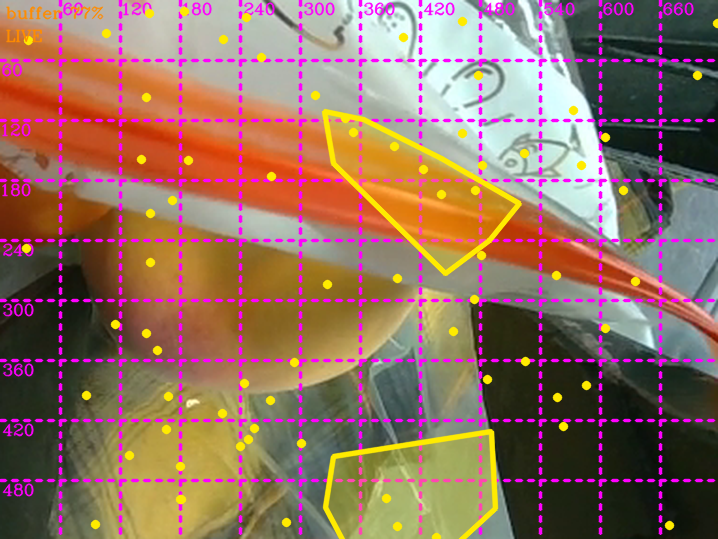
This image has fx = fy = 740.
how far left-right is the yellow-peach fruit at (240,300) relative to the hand Roughly 0.2 in left for the yellow-peach fruit at (240,300).
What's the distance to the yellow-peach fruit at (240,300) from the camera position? The camera is 4.9 in from the yellow-peach fruit at (240,300).
